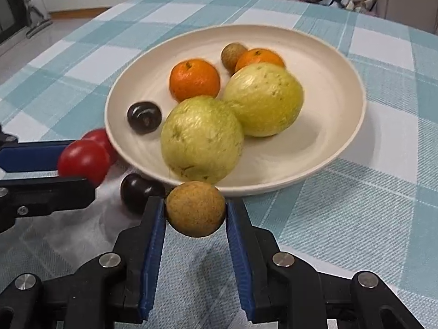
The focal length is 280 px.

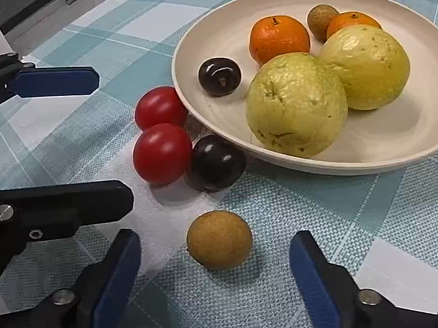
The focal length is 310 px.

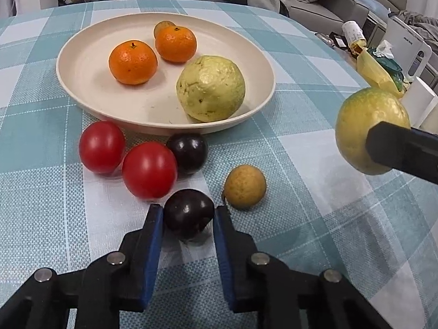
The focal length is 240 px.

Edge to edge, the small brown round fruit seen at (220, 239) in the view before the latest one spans 0.026 m.
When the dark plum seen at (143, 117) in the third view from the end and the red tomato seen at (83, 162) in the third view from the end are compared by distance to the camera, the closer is the red tomato.
